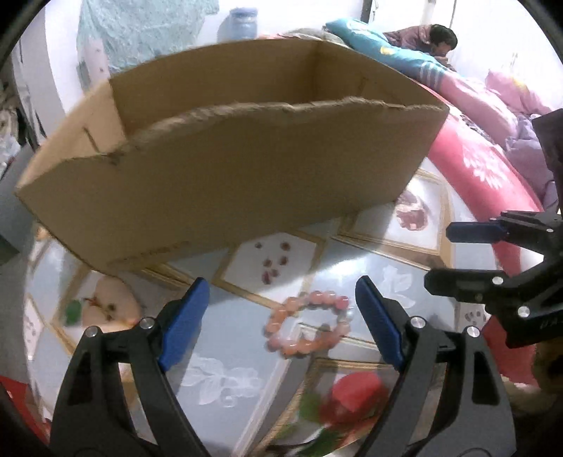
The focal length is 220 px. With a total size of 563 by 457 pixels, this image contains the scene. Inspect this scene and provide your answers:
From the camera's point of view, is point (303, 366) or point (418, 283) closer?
point (303, 366)

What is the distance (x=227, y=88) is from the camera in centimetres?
23.9

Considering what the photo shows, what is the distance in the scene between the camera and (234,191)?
4.68 inches

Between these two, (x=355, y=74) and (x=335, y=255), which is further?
(x=355, y=74)

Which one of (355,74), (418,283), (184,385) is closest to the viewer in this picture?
(184,385)

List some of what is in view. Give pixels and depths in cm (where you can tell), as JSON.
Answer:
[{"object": "person", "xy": [436, 38]}, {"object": "open cardboard box", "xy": [229, 168], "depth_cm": 10.3}, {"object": "pink bead bracelet", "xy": [307, 323]}]

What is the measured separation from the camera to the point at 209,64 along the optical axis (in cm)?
20.2

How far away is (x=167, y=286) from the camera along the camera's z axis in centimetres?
15.1

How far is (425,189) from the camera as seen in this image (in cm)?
22.9

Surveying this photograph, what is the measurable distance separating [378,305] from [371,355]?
3.11 inches

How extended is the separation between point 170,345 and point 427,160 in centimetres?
36.1

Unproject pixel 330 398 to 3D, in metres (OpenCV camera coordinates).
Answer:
(0.032, 0.121, 0.111)

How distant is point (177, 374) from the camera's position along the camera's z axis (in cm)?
11.2

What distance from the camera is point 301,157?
0.11m

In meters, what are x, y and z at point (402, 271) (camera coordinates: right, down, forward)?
(0.107, 0.043, 0.170)

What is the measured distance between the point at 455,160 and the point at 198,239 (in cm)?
37.1

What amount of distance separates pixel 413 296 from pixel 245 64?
1.052 ft

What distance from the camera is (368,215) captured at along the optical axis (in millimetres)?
204
